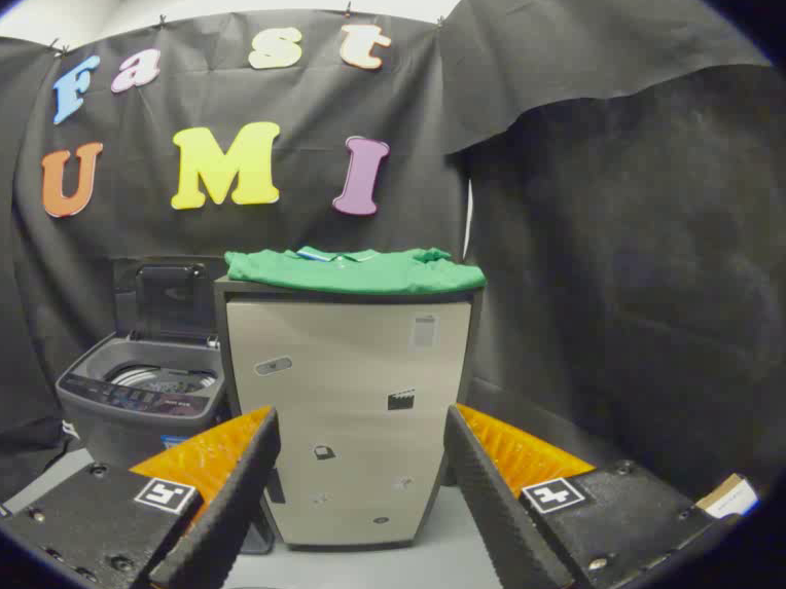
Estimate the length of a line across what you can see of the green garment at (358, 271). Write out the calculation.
Actual span: about 35.8 cm
Edges: (228, 269), (481, 273)
Apparent span = sqrt((481 - 228)^2 + (273 - 269)^2) = 253 px
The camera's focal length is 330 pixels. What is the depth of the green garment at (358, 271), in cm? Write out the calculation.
Depth = focal length * actual span / apparent span = 330 * 35.8 / 253 = 46.7 cm
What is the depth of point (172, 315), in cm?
69.6
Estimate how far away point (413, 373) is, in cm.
47.2
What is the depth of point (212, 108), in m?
0.872
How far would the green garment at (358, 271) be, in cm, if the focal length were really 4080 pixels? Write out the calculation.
Depth = focal length * actual span / apparent span = 4080 * 35.8 / 253 = 577.3 cm
